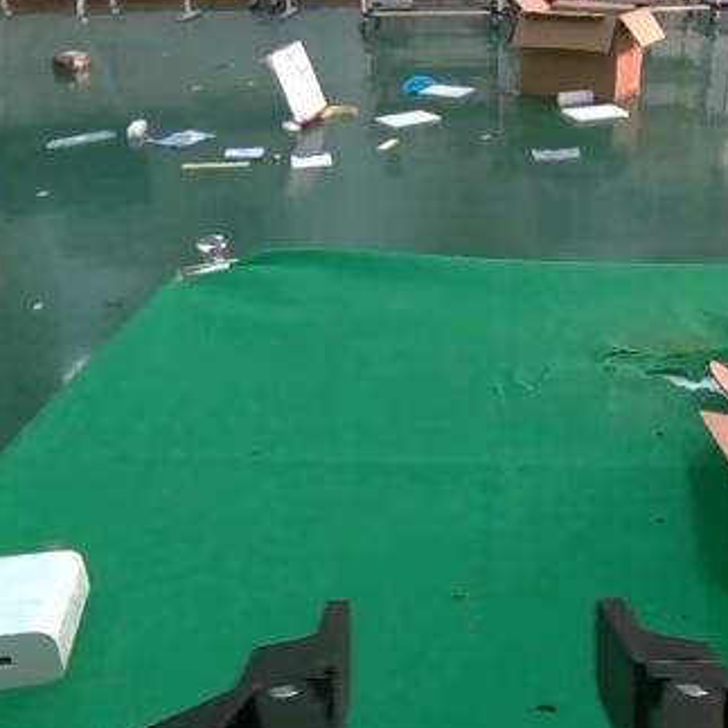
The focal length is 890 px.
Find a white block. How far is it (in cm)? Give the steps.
Pixel: (7, 620)
Edge pixels: (0, 558), (15, 688)
Size in pixels = sqrt((15 - 0)^2 + (688 - 558)^2) = 131 px
Physical size: about 6.4 cm
Depth = focal length * physical size / size in pixels = 890 * 6.4 / 131 = 43.5 cm
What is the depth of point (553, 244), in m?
2.645
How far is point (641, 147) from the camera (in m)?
3.380
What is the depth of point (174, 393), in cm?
65.4
